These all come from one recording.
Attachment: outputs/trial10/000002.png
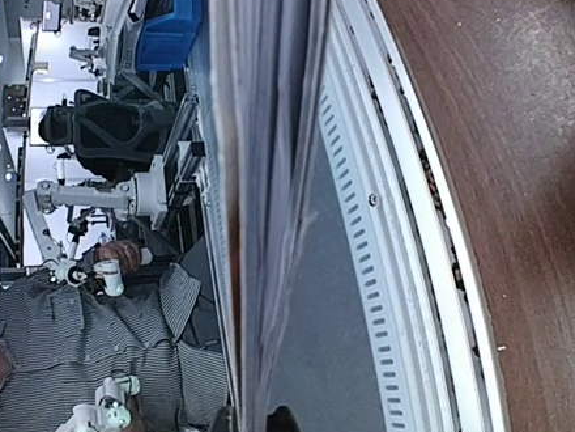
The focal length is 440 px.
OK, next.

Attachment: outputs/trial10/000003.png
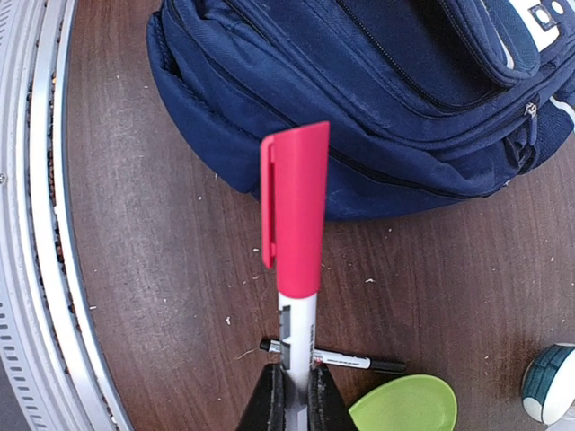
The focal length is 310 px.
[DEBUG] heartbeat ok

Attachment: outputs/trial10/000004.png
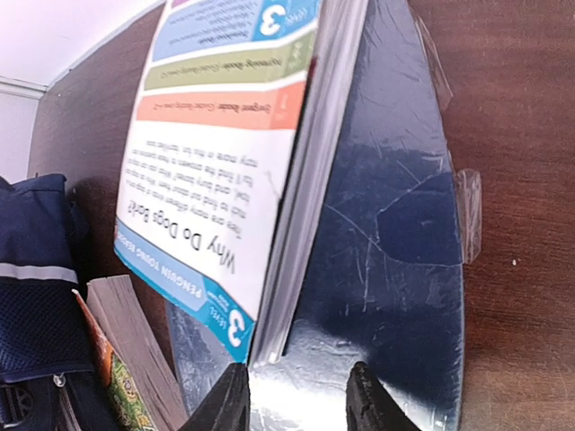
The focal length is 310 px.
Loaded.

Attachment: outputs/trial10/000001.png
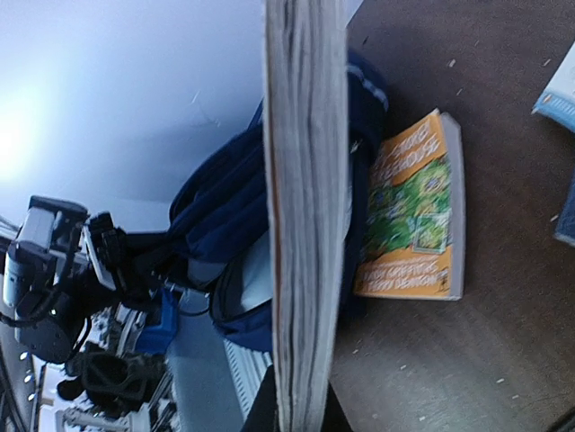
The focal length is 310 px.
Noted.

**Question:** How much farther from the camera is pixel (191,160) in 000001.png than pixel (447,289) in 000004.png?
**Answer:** 65.6 centimeters

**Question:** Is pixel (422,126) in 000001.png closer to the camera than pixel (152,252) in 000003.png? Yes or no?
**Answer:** No

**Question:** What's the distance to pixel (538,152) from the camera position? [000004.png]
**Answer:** 8.5 centimeters

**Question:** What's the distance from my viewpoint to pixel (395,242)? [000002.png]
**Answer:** 33.3 centimeters

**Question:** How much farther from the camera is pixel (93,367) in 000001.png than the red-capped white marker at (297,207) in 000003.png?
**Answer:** 184.4 centimeters

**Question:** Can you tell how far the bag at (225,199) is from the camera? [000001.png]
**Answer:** 32.0 centimeters

